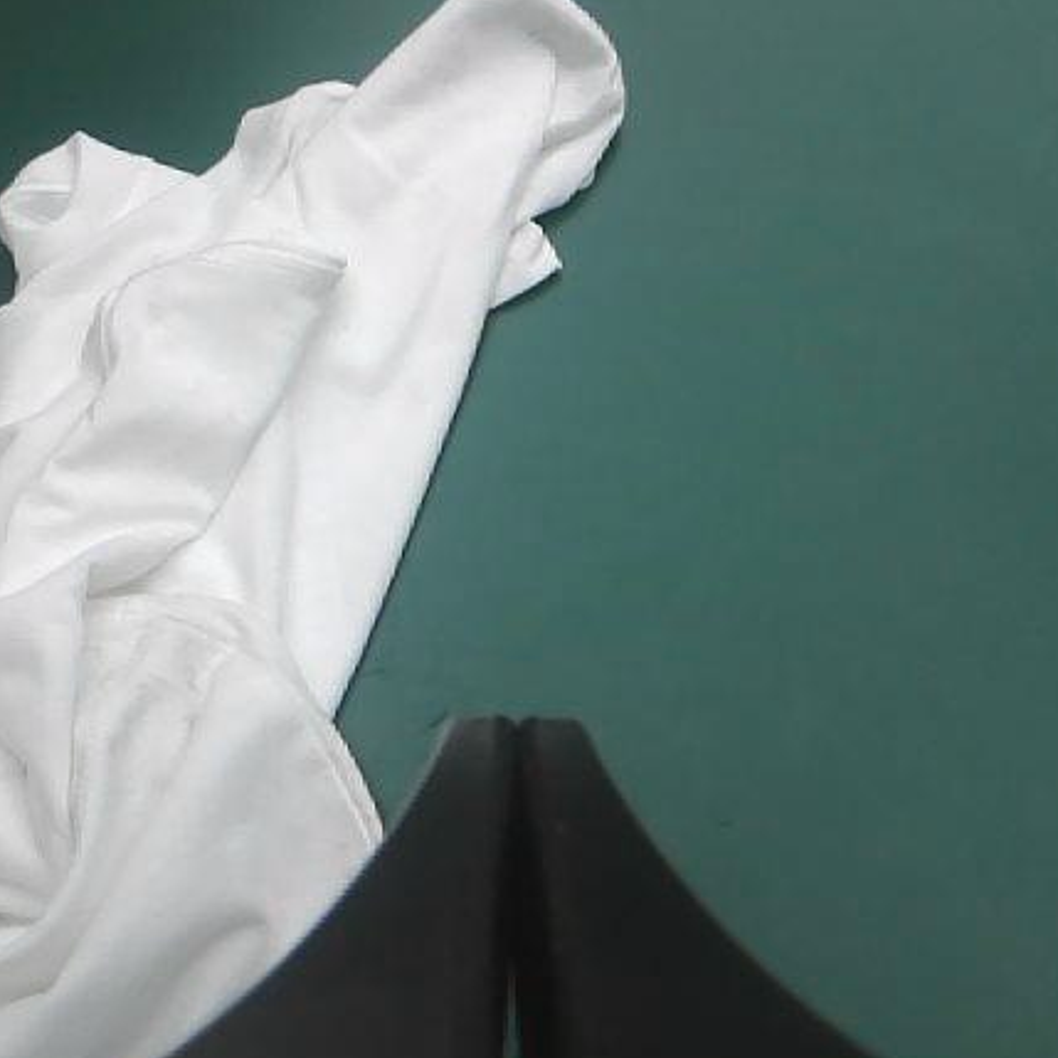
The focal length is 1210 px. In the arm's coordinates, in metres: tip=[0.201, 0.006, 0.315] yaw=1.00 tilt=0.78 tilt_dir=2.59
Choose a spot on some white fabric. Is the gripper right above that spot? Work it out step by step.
White fabric: pixel (40, 795)
Where the gripper would land: (511, 947)
Offset right in the image: about -0.128 m
Offset up in the image: about 0.037 m
Image right, in the arm's axes = (cos(yaw), sin(yaw)) = (cos(1.00), sin(1.00)) = (0.540, 0.841)
Image up, in the arm's axes = (-sin(yaw), cos(yaw)) = (-0.841, 0.540)
Move = offset right * image right + offset up * image up = -0.128 * (0.540, 0.841) + 0.037 * (-0.841, 0.540) = (-0.100, -0.088) m
Target = tip + move = (0.201, 0.006) + (-0.100, -0.088) = (0.101, -0.082) m
Distance to move = sqrt((-0.100)^2 + (-0.088)^2) = 0.133 m
Lined up (within 0.02 m)? 0.133 >= 0.02, so no
